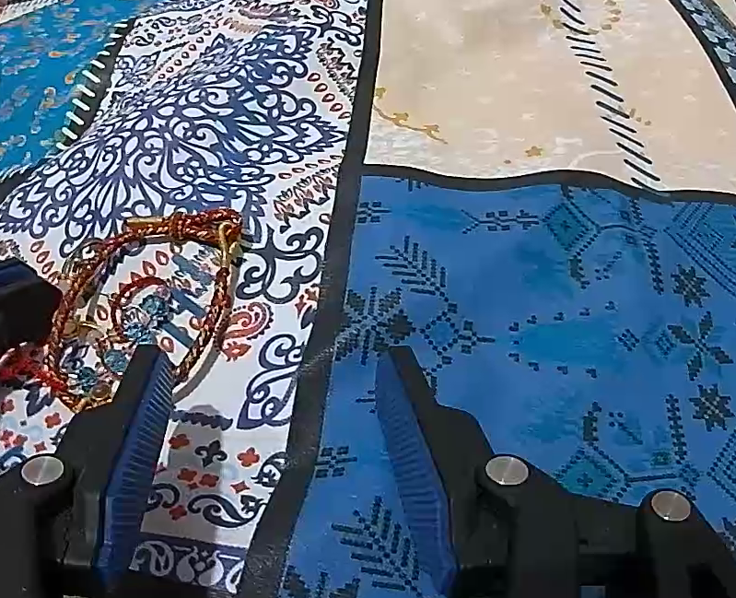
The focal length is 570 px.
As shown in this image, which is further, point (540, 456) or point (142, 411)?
point (540, 456)

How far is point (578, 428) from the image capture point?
0.425ft

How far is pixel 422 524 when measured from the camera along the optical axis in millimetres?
88

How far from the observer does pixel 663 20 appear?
0.795 ft

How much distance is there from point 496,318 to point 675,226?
0.238 feet

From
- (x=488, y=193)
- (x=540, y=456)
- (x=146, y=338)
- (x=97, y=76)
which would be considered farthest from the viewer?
(x=97, y=76)

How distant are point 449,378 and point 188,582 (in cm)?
7.6

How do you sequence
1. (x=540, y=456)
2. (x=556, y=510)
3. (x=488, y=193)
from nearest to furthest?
(x=556, y=510)
(x=540, y=456)
(x=488, y=193)

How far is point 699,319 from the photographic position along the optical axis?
14.5 cm

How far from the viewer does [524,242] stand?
0.16m

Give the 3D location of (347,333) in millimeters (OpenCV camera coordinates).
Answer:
(-5, 9, 143)

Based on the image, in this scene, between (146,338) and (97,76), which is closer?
(146,338)

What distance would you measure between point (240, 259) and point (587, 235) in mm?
103

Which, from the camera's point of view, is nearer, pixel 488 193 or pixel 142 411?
pixel 142 411

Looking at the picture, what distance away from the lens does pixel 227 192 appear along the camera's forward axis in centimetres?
17.3

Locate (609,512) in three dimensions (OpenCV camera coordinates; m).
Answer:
(0.039, 0.034, 0.079)

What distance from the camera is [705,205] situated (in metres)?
0.17

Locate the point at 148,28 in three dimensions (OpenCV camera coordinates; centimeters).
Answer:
(-12.6, -16.0, 29.0)

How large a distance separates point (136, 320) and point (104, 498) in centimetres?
9.0

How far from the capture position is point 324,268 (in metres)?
0.15

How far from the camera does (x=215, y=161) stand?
18.6cm

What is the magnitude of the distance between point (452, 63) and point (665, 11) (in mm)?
136

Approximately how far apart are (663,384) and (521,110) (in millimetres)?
120
